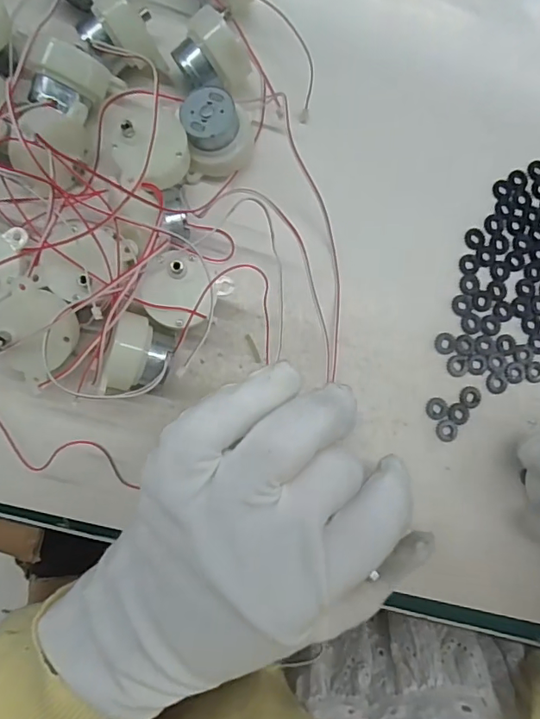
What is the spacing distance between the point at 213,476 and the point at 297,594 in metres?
0.048

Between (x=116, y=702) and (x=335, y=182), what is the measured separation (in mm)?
239

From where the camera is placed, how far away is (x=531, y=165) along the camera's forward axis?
0.262m

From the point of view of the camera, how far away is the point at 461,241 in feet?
0.833

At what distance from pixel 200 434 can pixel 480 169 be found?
0.655ft

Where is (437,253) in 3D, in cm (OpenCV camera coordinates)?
(8.4, -5.3, 25.2)

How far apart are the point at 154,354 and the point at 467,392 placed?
15.2cm

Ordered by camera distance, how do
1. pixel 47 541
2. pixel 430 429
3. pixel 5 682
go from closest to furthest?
pixel 5 682 < pixel 430 429 < pixel 47 541

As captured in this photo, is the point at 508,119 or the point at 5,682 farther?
the point at 508,119

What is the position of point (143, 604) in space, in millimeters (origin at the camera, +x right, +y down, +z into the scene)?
(-46, 90, 184)

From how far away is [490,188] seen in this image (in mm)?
258

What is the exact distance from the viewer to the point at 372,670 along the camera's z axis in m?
0.266

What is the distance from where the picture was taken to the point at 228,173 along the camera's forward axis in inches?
9.18

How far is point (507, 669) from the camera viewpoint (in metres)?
0.286

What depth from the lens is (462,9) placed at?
0.872 feet

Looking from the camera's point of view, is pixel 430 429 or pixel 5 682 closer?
pixel 5 682

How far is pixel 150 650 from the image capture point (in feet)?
0.600

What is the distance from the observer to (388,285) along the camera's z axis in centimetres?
24.8

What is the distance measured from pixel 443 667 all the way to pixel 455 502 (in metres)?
0.088

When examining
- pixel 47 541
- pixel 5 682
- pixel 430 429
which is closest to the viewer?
pixel 5 682

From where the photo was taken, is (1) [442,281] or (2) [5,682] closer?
(2) [5,682]

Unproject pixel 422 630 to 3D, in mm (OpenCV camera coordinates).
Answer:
(83, 149, 275)

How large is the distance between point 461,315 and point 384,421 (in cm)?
6.7
